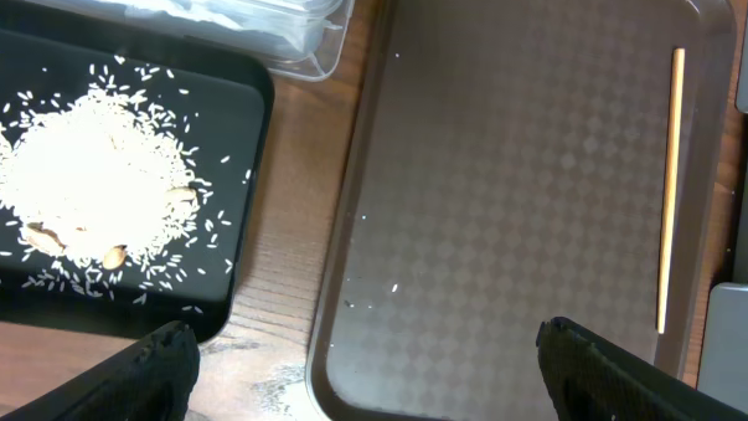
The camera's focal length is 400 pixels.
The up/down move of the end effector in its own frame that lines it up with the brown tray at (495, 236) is 3.7 inches down.
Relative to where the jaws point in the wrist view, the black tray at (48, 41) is 1.9 inches up.
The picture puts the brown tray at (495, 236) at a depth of 12.5 inches.
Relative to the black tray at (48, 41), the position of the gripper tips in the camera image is lower.
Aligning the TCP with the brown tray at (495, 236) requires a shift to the right.
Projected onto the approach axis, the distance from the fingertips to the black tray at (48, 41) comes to 8.6 inches.
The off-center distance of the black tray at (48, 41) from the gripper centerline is 8.5 inches left.
